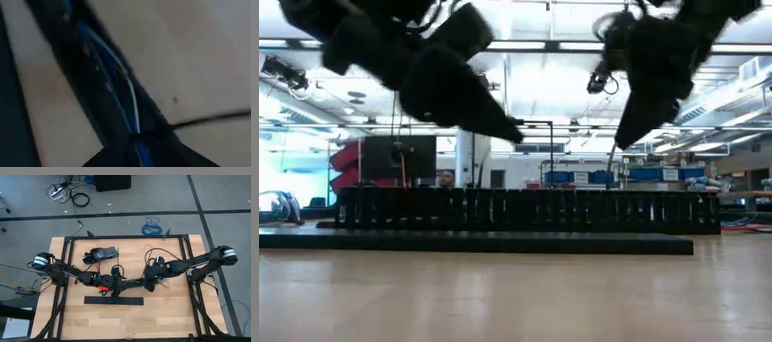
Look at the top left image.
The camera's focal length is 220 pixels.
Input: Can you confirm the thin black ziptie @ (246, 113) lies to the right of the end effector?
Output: Yes
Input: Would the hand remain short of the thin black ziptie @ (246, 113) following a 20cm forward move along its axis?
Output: No
